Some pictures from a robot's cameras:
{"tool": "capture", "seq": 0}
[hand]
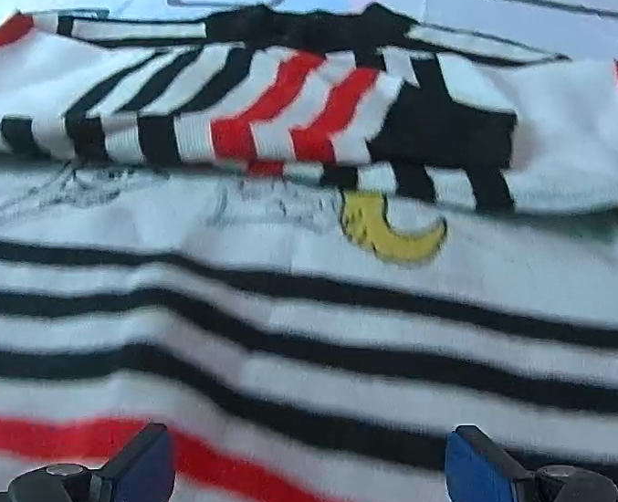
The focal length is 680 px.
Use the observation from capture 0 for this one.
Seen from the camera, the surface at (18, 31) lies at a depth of 0.472 meters.
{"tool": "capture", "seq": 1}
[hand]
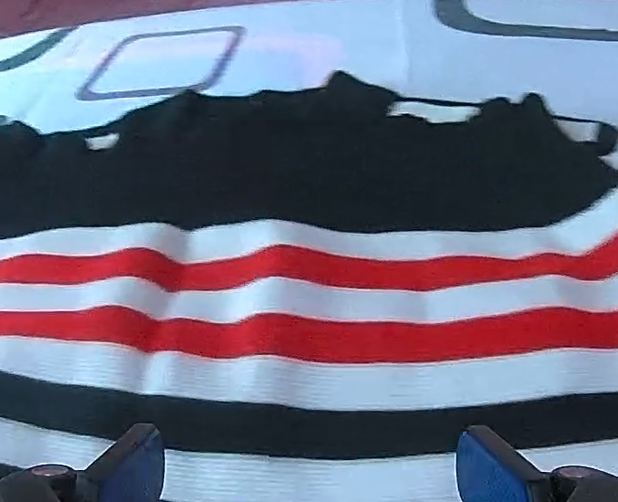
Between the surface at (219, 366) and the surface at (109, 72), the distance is 0.320 meters.
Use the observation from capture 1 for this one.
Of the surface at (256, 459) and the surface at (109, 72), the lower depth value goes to the surface at (256, 459).
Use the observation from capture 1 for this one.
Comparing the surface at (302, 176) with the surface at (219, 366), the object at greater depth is the surface at (302, 176).
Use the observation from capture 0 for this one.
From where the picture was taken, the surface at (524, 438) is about 0.214 meters away.
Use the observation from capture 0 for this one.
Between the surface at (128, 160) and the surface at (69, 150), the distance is 0.036 meters.
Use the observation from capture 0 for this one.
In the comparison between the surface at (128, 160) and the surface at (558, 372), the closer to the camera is the surface at (558, 372).
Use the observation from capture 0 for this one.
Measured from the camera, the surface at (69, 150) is 0.346 meters away.
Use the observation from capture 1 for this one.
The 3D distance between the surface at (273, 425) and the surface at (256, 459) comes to 0.012 meters.
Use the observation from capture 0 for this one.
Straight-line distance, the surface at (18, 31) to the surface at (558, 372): 0.448 meters.
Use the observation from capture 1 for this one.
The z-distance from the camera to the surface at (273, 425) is 0.207 meters.
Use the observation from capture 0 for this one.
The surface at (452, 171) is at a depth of 0.335 meters.
